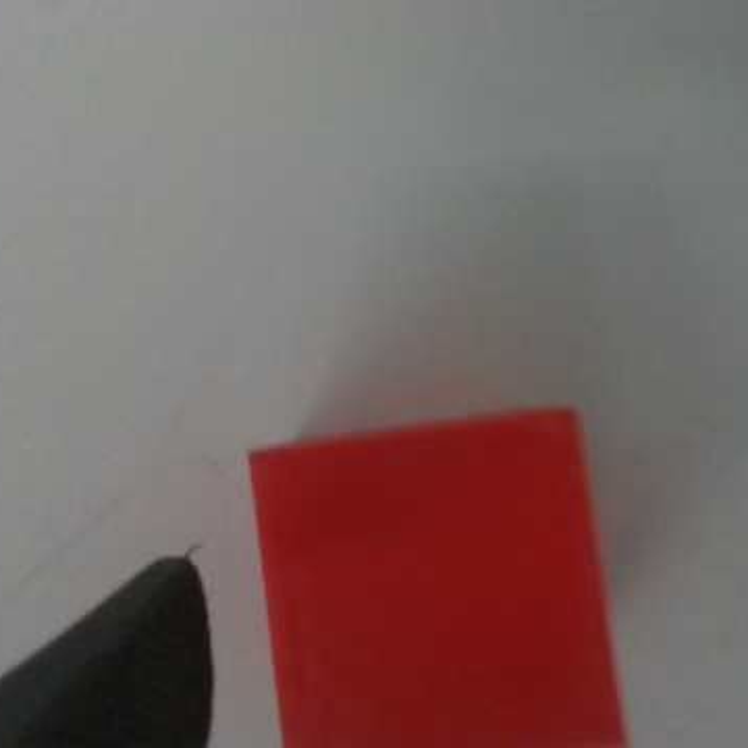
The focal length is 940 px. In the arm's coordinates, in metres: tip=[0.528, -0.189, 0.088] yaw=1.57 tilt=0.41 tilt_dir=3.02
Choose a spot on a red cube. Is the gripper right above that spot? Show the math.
Red cube: pixel (431, 572)
Going straight down, the gripper lands at: (492, 564)
Offset right in the picture ≈ -0.009 m
Offset up in the picture ≈ -0.001 m
Picture right, in the arm's axes = (cos(yaw), sin(yaw)) = (cos(1.57), sin(1.57)) = (0.001, 1.000)
Picture up, in the arm's axes = (-sin(yaw), cos(yaw)) = (-1.000, 0.001)
Move = offset right × picture right + offset up × picture up = -0.009 × (0.001, 1.000) + (-0.001) × (-1.000, 0.001) = (0.001, -0.009) m
Goal = tip + move = (0.528, -0.189) + (0.001, -0.009) = (0.529, -0.198) m
Length of the move = √(0.001² + (-0.009)²) = 0.009 m
Lined up (within 0.02 m)? 0.009 < 0.02, so yes
